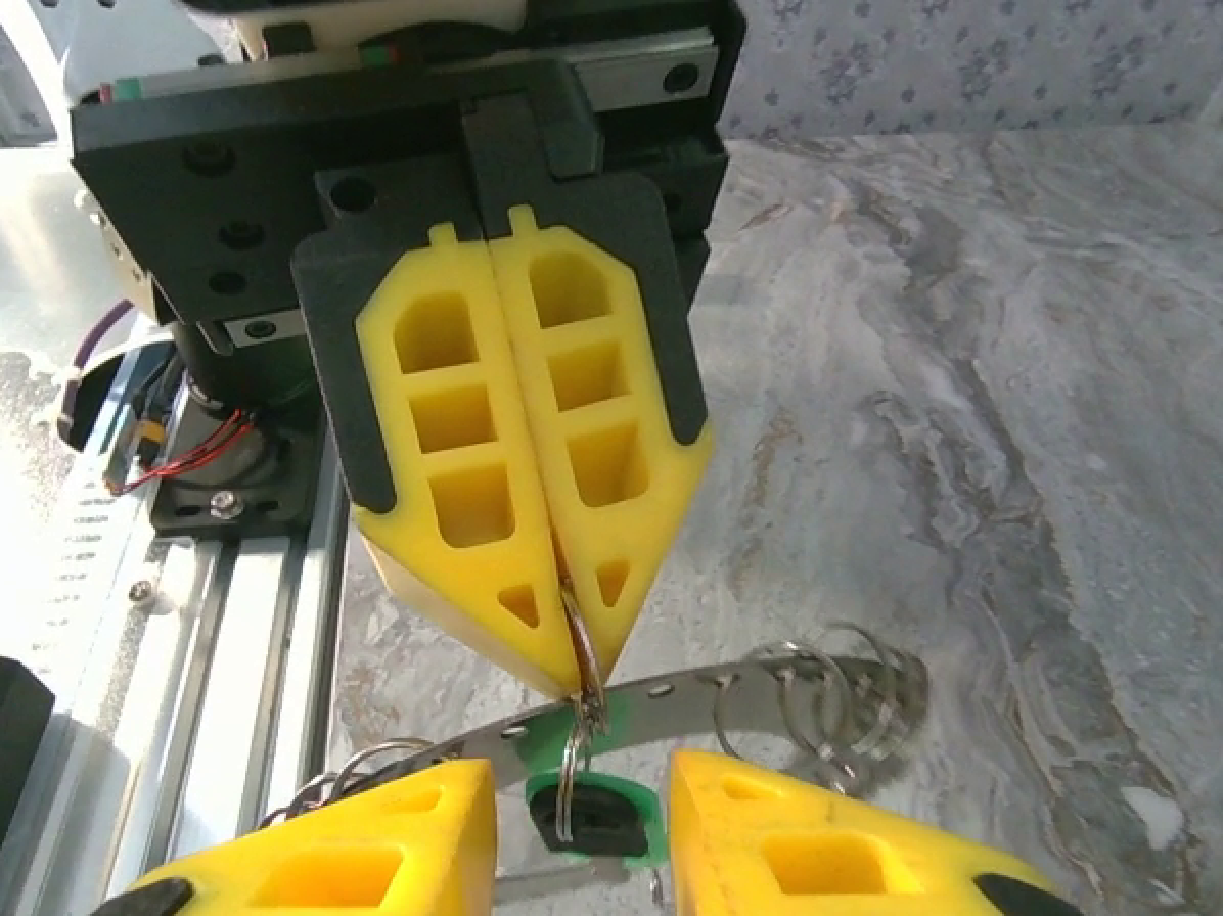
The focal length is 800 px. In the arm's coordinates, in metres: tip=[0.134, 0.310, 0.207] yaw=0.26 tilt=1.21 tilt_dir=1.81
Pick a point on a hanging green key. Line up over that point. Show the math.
Hanging green key: at (604, 825)
Where the gripper would land: (578, 868)
Error right in the image ≈ 0.003 m
Error up in the image ≈ 0.005 m
Image right, in the arm's axes = (cos(yaw), sin(yaw)) = (cos(0.26), sin(0.26)) = (0.966, 0.257)
Image up, in the arm's axes = (-sin(yaw), cos(yaw)) = (-0.257, 0.966)
Move = error right × image right + error up × image up = 0.003 × (0.966, 0.257) + 0.005 × (-0.257, 0.966) = (0.002, 0.006) m
New position = tip + move = (0.134, 0.310) + (0.002, 0.006) = (0.136, 0.316) m
Distance to move = √(0.002² + 0.006²) = 0.006 m
Lined up already (within 0.02 m)? 0.006 < 0.02, so yes
